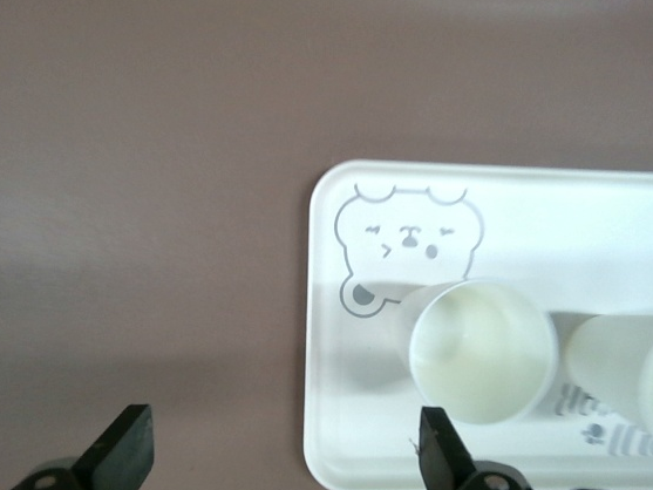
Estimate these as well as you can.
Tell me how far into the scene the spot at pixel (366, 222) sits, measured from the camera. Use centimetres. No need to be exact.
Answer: The depth is 31 cm.
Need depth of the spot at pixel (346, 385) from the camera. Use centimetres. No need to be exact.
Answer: That's 31 cm.
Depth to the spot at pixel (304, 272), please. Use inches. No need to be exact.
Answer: Estimated at 12 in.
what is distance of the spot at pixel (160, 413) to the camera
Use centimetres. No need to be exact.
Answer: Close to 30 cm.
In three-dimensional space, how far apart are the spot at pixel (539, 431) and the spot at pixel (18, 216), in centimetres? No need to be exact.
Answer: I'd say 39 cm.
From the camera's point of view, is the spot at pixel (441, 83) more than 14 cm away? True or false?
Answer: true
